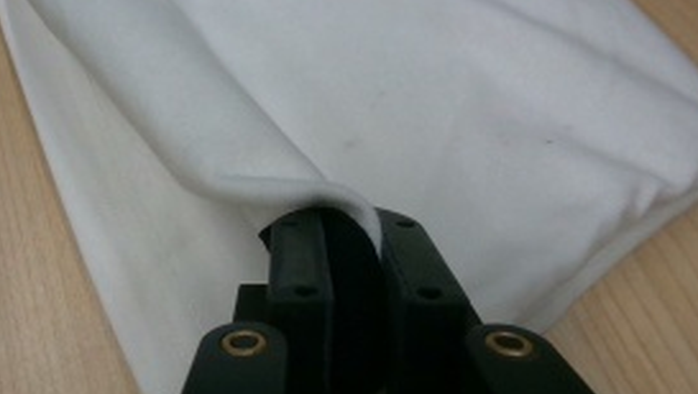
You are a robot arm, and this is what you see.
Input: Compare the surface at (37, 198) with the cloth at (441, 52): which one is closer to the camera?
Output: surface at (37, 198)
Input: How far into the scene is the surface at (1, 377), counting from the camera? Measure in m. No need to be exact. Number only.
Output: 0.12
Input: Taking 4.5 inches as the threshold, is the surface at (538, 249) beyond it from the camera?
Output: Yes.
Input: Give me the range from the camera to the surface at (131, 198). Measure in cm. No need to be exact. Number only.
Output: 14
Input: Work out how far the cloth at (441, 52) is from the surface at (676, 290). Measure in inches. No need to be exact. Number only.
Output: 4
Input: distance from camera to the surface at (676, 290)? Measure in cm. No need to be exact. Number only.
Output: 16
